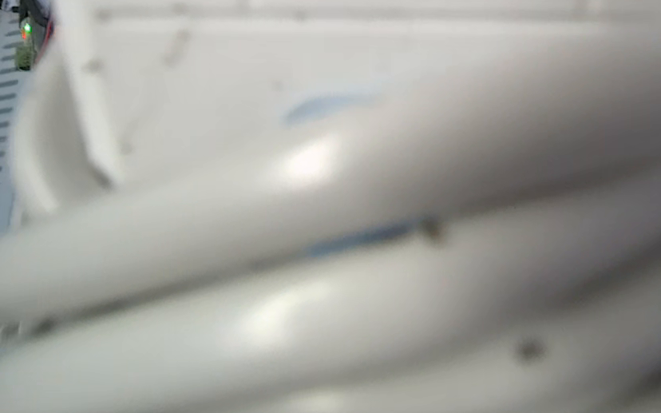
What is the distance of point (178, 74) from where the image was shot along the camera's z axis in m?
0.04

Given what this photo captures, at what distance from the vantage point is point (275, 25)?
0.135 feet

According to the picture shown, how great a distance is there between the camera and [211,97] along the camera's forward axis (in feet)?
0.15

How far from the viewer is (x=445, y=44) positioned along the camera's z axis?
0.133 ft

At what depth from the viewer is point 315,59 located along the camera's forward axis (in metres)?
0.04

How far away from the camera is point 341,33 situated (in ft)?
0.13
